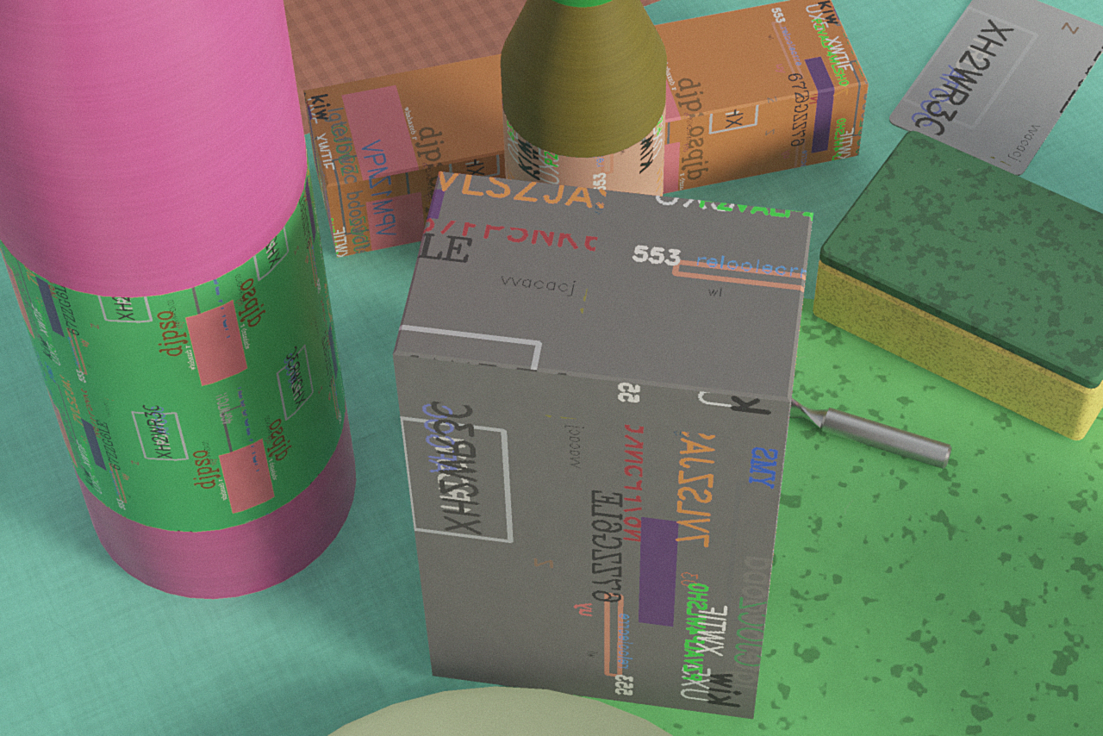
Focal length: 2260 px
<question>Work out how far the surface at x=661, y=461 is from the camera's viewpoint. Roughly is fine.</question>
<answer>58 centimetres</answer>
<question>The box near x=716, y=117 — depth? Roughly is fine.</question>
<answer>79 centimetres</answer>
<question>Find the distance between the surface at x=399, y=496 and the camera. Roughly is fine.</question>
<answer>74 centimetres</answer>
<question>Checking: how far is the sponge near x=974, y=281 from my camera right now? Roughly is fine.</question>
<answer>74 centimetres</answer>
<question>The surface at x=784, y=156 and the surface at x=352, y=401: distance? Roughly is fine.</question>
<answer>18 centimetres</answer>
